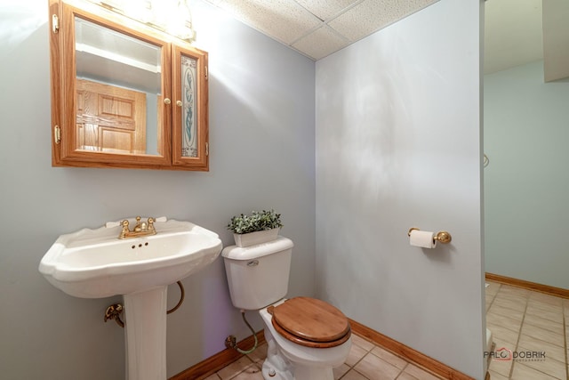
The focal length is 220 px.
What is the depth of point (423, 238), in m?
1.331
